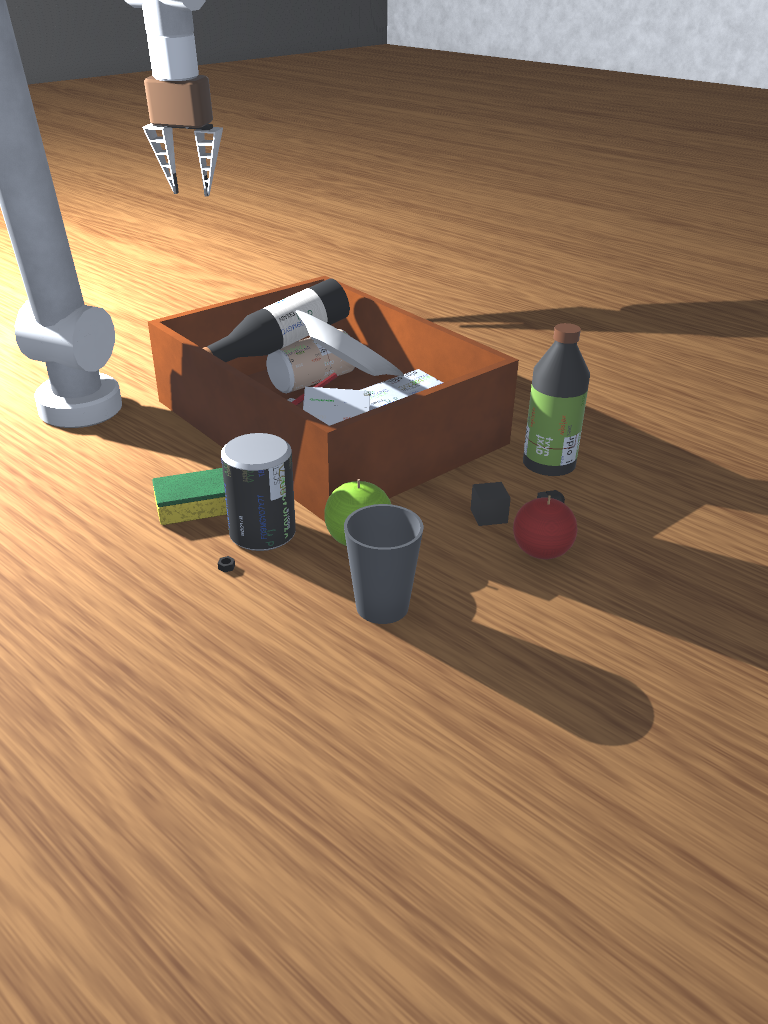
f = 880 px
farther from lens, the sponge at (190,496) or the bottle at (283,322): the bottle
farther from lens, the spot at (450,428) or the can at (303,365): the can at (303,365)
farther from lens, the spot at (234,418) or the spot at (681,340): the spot at (681,340)
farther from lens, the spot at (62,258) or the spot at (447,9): the spot at (447,9)
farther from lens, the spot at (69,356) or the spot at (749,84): the spot at (749,84)
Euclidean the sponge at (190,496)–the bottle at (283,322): 33.2 centimeters
